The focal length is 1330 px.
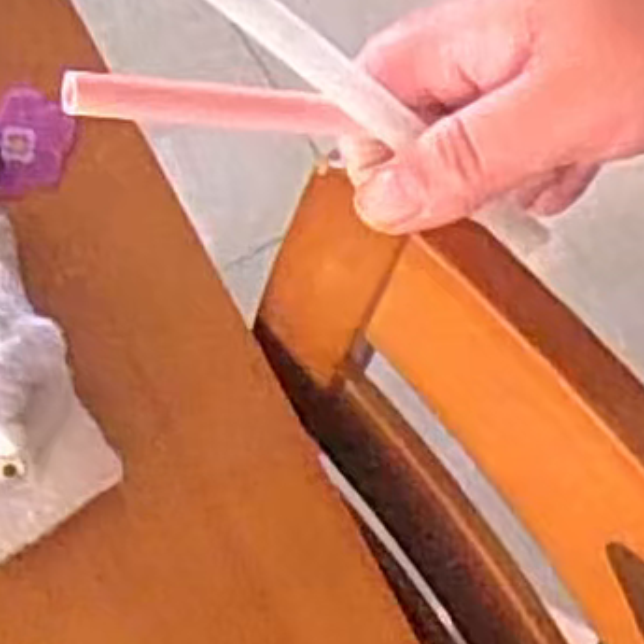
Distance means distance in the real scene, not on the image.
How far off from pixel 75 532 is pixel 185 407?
2.53 inches

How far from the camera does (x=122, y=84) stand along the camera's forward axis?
0.327 meters

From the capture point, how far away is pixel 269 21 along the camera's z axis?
0.327 metres

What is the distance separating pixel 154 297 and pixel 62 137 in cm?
7.8

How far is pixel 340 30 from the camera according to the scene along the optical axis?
56.22 inches

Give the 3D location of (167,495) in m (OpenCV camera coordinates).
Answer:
(-0.059, 0.066, 0.500)

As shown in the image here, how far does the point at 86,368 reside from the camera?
1.668ft

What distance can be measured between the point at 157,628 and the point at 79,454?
7.1 centimetres

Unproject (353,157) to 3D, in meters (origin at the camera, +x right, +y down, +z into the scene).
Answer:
(0.008, -0.043, 0.363)

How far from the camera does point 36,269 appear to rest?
0.515 meters

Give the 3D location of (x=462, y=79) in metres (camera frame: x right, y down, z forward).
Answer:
(0.034, -0.060, 0.345)

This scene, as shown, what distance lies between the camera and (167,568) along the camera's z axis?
0.493m

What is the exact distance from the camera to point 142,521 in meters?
0.497

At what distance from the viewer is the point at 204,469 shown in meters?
0.505

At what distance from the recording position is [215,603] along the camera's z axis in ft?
1.610

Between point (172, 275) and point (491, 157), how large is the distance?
22.4 centimetres
